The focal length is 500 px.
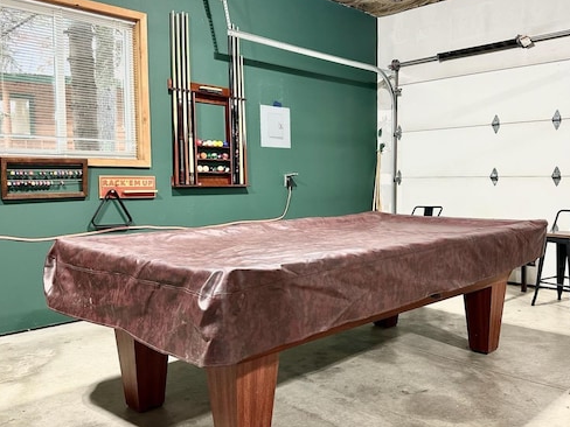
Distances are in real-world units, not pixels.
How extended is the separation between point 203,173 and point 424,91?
2.71m

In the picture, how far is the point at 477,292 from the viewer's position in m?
2.70

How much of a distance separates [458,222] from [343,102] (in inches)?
111

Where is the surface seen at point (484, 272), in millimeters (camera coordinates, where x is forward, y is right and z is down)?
(2247, 925, 274)

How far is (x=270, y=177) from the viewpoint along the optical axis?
15.7ft

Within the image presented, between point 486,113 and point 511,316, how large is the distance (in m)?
2.23

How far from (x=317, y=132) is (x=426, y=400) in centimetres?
352

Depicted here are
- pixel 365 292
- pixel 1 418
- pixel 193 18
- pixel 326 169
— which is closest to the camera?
pixel 365 292

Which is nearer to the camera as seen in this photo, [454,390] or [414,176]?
[454,390]

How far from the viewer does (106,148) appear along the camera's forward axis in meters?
3.82

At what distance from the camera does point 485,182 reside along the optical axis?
4.90m

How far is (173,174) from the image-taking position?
410cm

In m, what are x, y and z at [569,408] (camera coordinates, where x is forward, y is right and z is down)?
(2.01, 1.19, 0.82)

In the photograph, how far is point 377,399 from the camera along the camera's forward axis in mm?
2167

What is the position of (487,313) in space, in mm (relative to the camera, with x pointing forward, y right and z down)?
(2686, 1126, 555)

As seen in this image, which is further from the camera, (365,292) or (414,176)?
(414,176)

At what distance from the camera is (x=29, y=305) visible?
3.48m

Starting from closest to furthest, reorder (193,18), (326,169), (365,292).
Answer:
(365,292), (193,18), (326,169)

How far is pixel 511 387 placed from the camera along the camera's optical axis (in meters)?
2.24

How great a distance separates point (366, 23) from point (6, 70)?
382 cm

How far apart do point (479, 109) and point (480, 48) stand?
1.92 ft

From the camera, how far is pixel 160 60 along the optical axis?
402cm
